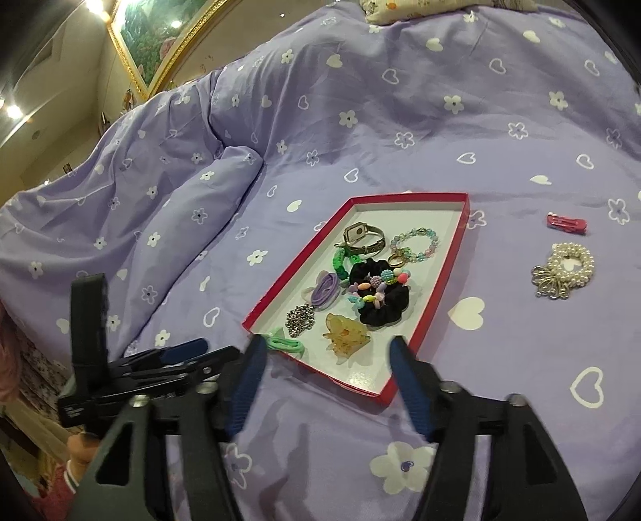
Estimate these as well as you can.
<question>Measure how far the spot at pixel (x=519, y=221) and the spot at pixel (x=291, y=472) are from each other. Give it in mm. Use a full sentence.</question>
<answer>The distance of the spot at pixel (x=519, y=221) from the spot at pixel (x=291, y=472) is about 360 millimeters.</answer>
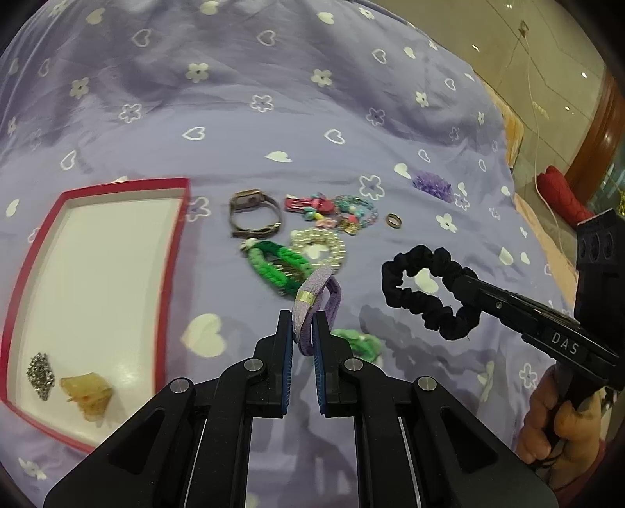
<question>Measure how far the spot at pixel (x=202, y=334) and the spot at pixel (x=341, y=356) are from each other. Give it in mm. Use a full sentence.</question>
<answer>The distance of the spot at pixel (x=202, y=334) from the spot at pixel (x=341, y=356) is about 134 millimeters.</answer>
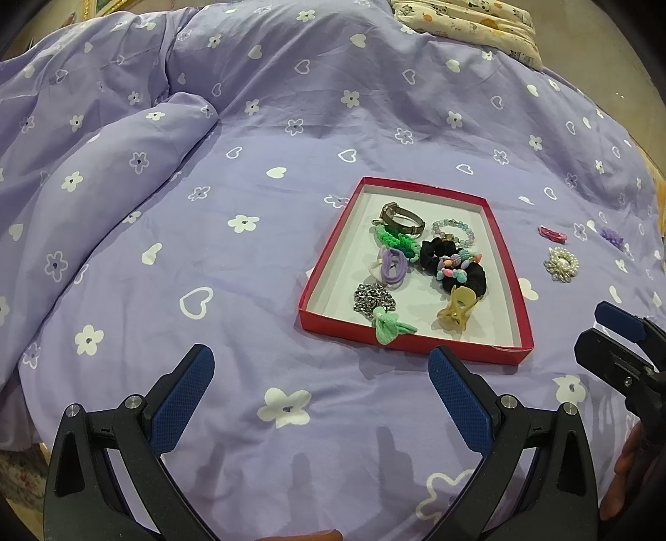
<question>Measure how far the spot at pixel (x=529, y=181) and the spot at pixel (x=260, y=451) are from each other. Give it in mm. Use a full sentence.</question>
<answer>The distance of the spot at pixel (x=529, y=181) from the spot at pixel (x=260, y=451) is about 674 millimeters.</answer>
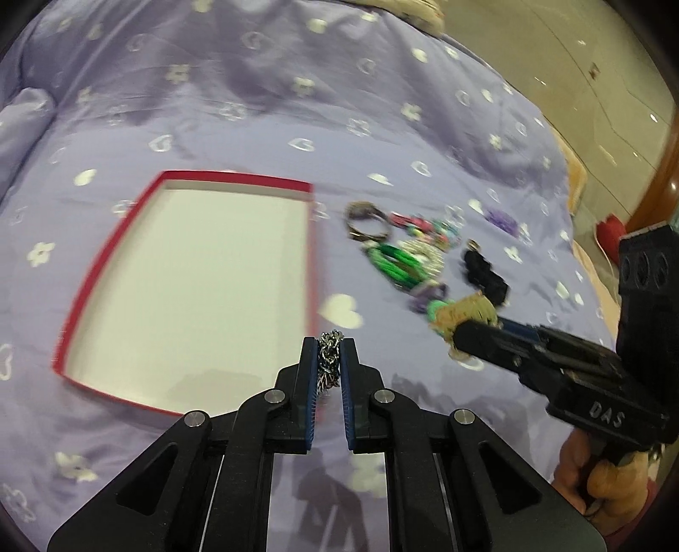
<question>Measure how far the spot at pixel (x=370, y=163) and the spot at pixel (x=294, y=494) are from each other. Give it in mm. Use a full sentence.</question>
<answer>The distance of the spot at pixel (x=370, y=163) from the spot at pixel (x=294, y=494) is about 461 millimeters.</answer>
